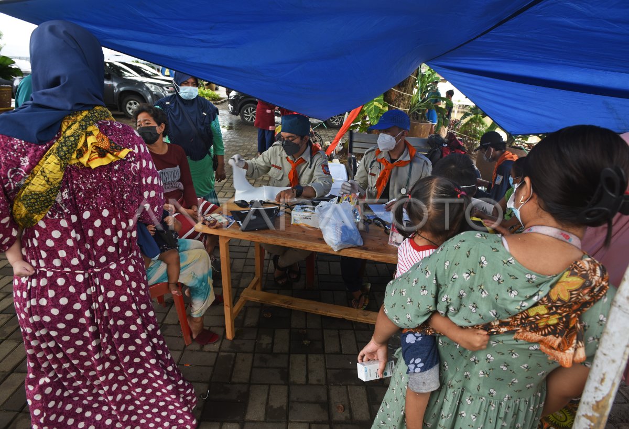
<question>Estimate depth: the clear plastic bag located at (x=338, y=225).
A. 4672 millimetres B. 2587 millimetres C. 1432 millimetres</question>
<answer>C</answer>
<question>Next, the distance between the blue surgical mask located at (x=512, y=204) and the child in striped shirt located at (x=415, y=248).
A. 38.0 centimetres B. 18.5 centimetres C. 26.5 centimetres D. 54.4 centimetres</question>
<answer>C</answer>
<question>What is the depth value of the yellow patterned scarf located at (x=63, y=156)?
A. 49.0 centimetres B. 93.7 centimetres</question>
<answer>B</answer>
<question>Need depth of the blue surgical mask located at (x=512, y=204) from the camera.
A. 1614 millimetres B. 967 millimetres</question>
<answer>B</answer>
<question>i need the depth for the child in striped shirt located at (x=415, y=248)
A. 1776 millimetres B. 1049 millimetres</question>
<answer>B</answer>
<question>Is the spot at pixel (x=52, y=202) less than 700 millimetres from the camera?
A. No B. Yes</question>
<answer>A</answer>
